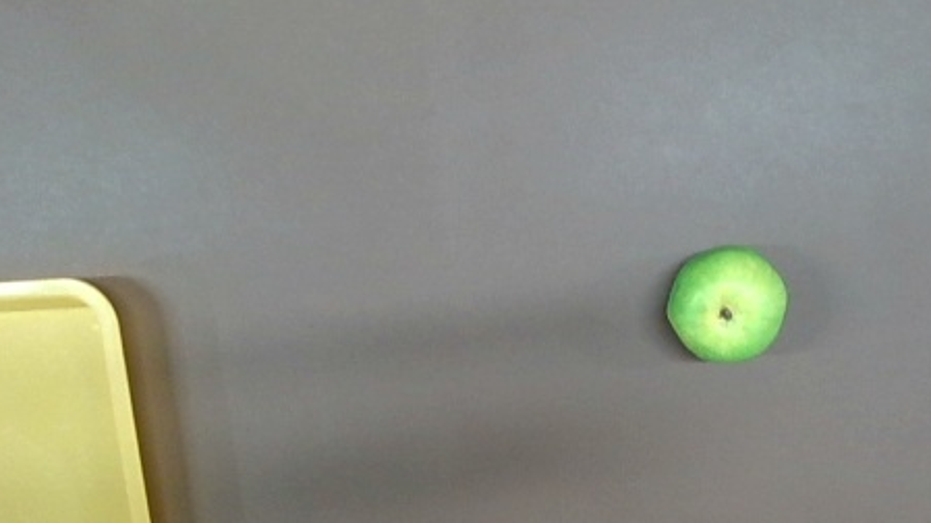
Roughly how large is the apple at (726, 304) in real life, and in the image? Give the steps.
True size ≈ 7.6 cm
Opposite edges: (668, 304), (786, 304)
Apparent size = 786 − 668 = 118 px
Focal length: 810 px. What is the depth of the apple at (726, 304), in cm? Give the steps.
Depth = focal length × true size / apparent size = 810 × 7.6 / 118 = 52.2 cm
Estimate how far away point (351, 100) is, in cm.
57.2
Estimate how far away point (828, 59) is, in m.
0.546
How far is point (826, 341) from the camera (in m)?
0.582
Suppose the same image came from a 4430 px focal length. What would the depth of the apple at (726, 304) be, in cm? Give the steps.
Depth = focal length × true size / apparent size = 4430 × 7.6 / 118 = 285.3 cm
